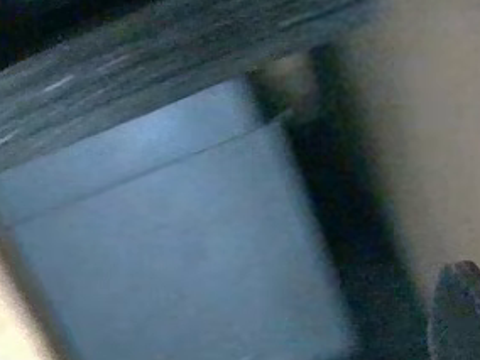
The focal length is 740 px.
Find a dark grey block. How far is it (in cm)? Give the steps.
Location: (180, 254)
Endpoints: (41, 322), (312, 212)
Size in pixels = sqrt((312 - 41)**2 + (322 - 212)**2) = 292 px
Actual size ~ 16.6 cm
Distance from the camera = focal length * actual size / size in pixels = 740 * 16.6 / 292 = 42.1 cm
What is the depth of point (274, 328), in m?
0.424
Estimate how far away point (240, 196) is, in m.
0.389
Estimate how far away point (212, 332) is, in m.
0.427
